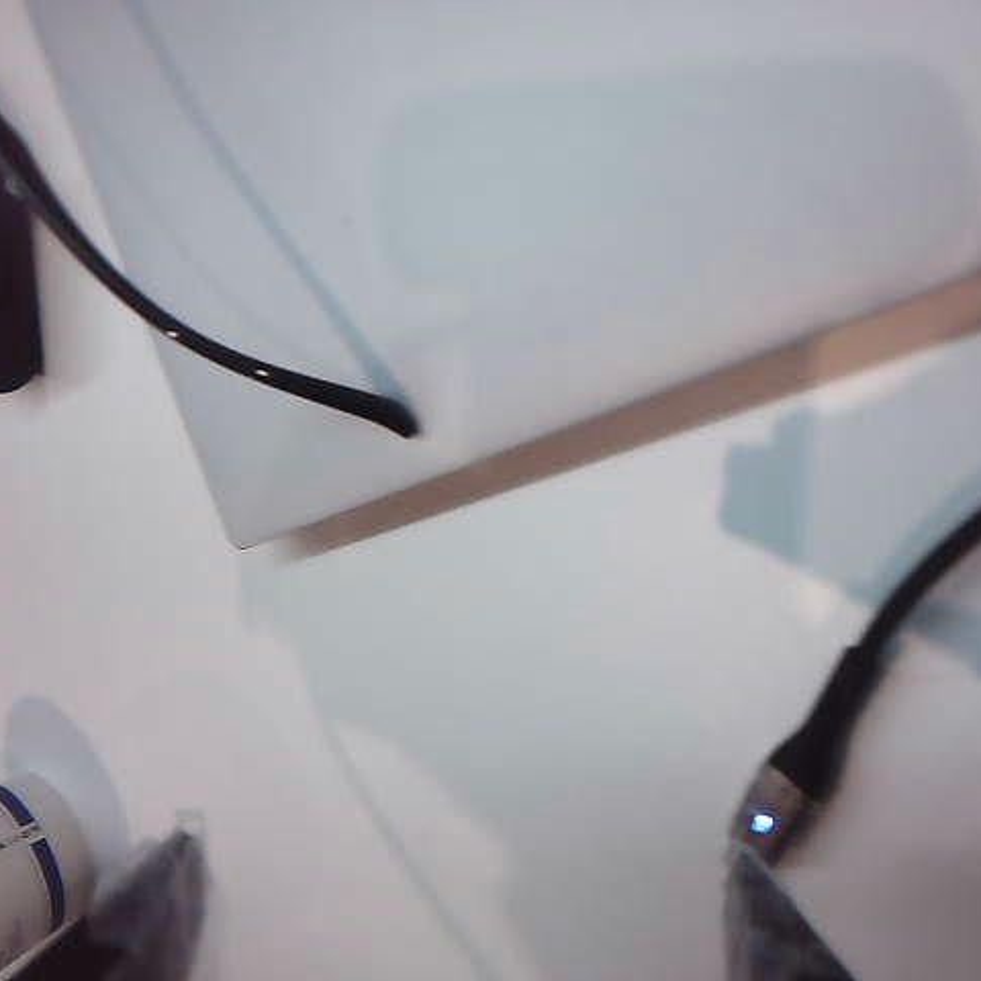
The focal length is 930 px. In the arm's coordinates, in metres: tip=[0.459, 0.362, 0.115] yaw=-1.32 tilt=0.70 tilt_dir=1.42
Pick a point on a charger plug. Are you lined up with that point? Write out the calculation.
Charger plug: at (773, 816)
Where the gripper would land, going straight down: (768, 620)
Error right in the image ~ 0.006 m
Error up in the image ~ -0.032 m
Image right, in the arm's axes = (cos(yaw), sin(yaw)) = (cos(-1.32), sin(-1.32)) = (0.248, -0.969)
Image up, in the arm's axes = (-sin(yaw), cos(yaw)) = (0.969, 0.248)
Move = error right * image right + error up * image up = 0.006 * (0.248, -0.969) + (-0.032) * (0.969, 0.248) = (-0.030, -0.014) m
New position = tip + move = (0.459, 0.362) + (-0.030, -0.014) = (0.429, 0.348) m
Length of the move = sqrt((-0.030)**2 + (-0.014)**2) = 0.033 m
Lined up (within 0.02 m)? 0.033 >= 0.02, so no
